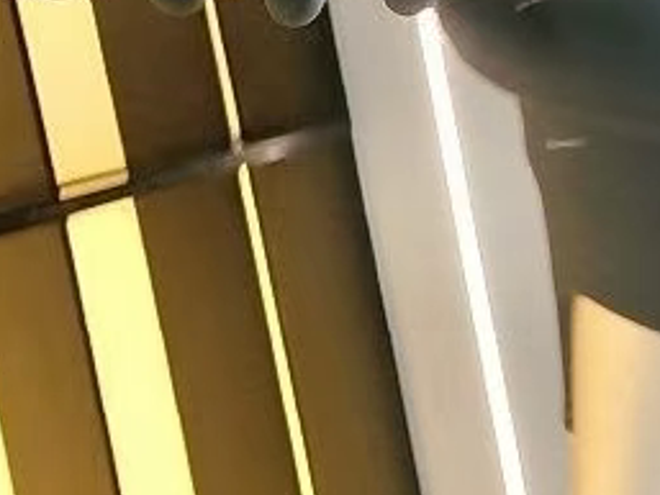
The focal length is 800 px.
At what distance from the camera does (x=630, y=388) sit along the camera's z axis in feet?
0.238

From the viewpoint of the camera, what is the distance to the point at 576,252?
69mm

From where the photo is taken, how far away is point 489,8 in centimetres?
6.2

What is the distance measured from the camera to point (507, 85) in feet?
0.211
